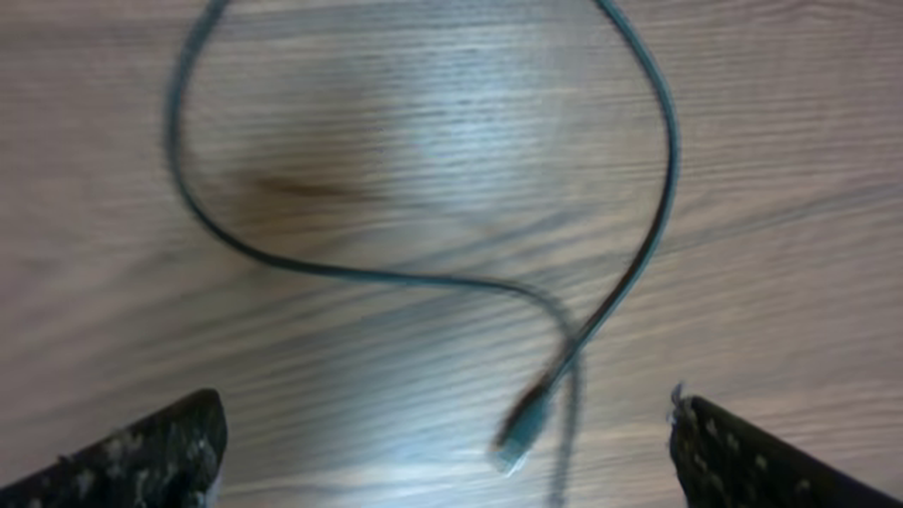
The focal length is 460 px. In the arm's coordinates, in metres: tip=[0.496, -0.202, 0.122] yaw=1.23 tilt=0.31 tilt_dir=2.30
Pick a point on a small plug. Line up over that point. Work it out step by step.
Small plug: at (522, 429)
Where the gripper would land: (410, 278)
Offset right in the image ≈ 0.058 m
Offset up in the image ≈ -0.083 m
Image right, in the arm's axes = (cos(yaw), sin(yaw)) = (cos(1.23), sin(1.23)) = (0.334, 0.942)
Image up, in the arm's axes = (-sin(yaw), cos(yaw)) = (-0.942, 0.334)
Move = offset right × image right + offset up × image up = 0.058 × (0.334, 0.942) + (-0.083) × (-0.942, 0.334) = (0.098, 0.027) m
New position = tip + move = (0.496, -0.202) + (0.098, 0.027) = (0.594, -0.175) m
Distance to move = √(0.098² + 0.027²) = 0.102 m
Lined up before moving (within 0.02 m)? 0.102 ≥ 0.02, so no
